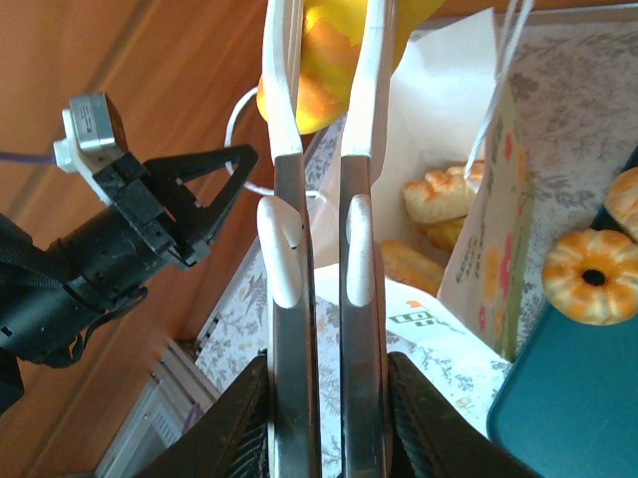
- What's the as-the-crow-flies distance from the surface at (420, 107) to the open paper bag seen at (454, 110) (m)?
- 0.029 m.
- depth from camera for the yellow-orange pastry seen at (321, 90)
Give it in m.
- 0.158 m.
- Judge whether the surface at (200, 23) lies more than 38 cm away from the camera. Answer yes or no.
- Yes.
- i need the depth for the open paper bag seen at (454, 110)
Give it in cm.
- 33.4 cm.
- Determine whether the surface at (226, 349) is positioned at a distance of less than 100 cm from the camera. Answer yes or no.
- Yes.
